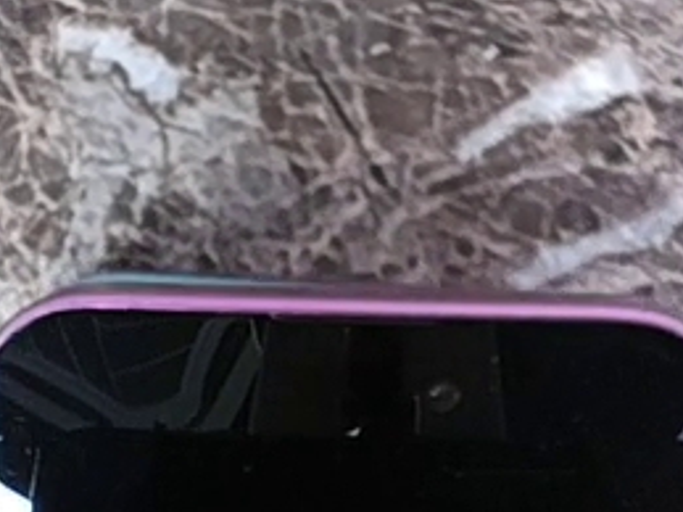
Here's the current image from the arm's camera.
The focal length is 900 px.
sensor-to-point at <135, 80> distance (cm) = 10
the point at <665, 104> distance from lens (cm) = 10
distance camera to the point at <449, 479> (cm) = 8
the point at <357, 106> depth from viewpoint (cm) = 10
